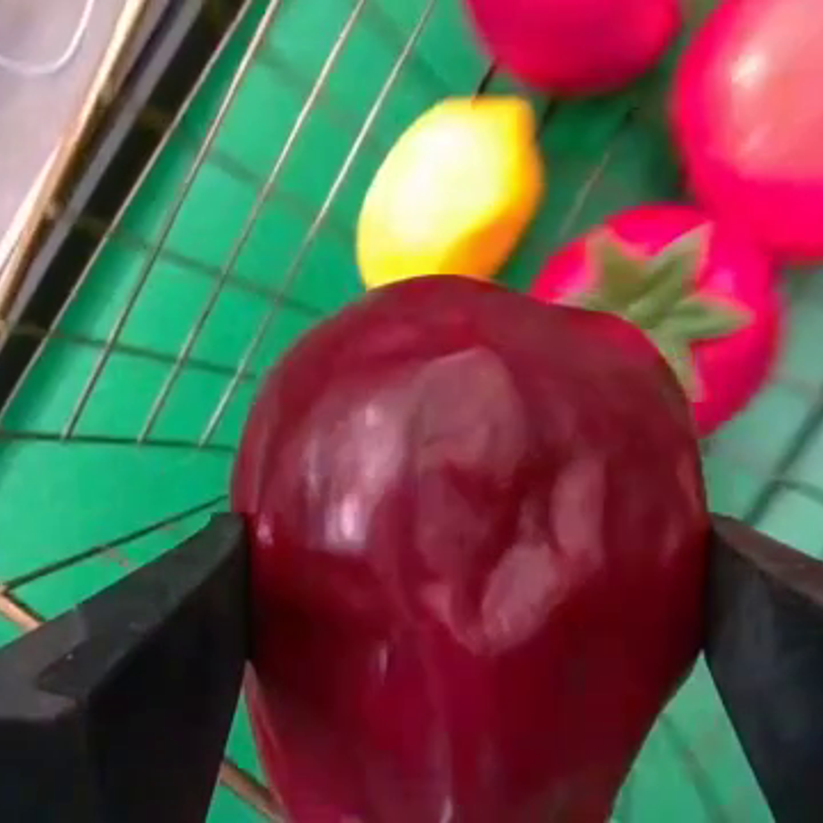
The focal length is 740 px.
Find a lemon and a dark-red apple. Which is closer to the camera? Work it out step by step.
Lemon: at (451, 188), depth ≈ 21.5 cm
Dark-red apple: at (467, 538), depth ≈ 8.3 cm
Comparison: 8.3 < 21.5
Answer: dark-red apple
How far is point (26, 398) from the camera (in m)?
0.314
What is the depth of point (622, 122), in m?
0.246
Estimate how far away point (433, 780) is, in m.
0.085
